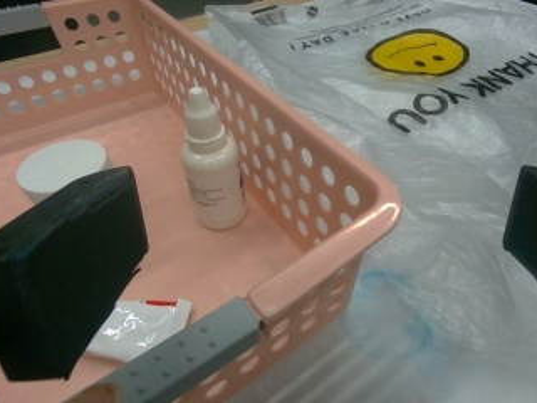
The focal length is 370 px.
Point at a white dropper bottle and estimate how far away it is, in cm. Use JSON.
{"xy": [212, 168], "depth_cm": 18.7}
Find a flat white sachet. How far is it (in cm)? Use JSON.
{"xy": [141, 324], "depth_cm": 17.5}
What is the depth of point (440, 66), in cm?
36.1
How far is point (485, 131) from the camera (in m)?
0.291
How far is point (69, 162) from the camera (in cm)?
17.8
